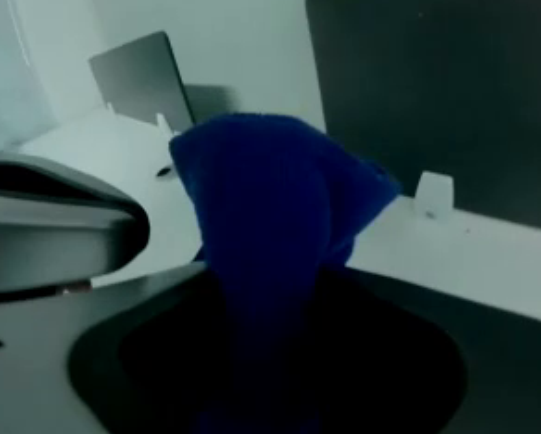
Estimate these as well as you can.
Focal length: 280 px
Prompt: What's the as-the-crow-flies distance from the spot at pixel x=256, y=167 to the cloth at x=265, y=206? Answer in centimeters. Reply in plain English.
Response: They're about 1.2 cm apart.

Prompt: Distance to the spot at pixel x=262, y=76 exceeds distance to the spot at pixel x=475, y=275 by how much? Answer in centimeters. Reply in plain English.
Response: The spot at pixel x=262, y=76 is 33.1 cm farther back.

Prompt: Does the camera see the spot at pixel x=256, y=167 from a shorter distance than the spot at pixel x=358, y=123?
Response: yep

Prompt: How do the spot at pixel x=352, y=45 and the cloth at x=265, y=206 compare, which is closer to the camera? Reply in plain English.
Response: Looks like the cloth at x=265, y=206.

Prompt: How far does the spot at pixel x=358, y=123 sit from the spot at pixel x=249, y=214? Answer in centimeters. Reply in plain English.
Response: Looks like 23.9 cm.

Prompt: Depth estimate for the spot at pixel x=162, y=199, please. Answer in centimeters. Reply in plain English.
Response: 45.3 cm or so.

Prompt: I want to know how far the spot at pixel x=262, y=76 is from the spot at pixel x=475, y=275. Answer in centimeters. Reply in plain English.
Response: Somewhere around 53.8 cm.

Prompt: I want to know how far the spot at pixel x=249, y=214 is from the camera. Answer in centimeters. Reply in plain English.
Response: Its depth is about 8.4 cm.

